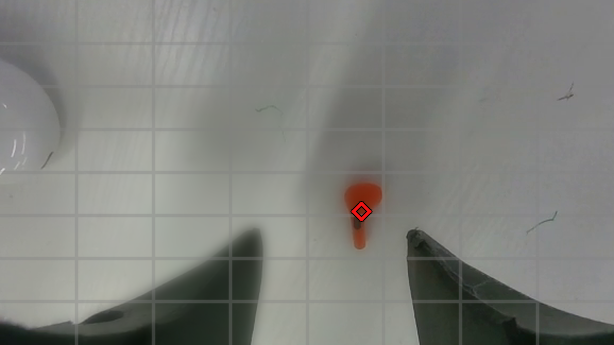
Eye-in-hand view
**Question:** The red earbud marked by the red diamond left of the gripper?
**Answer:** no

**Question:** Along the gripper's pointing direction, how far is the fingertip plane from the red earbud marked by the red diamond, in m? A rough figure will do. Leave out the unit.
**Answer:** 0.02

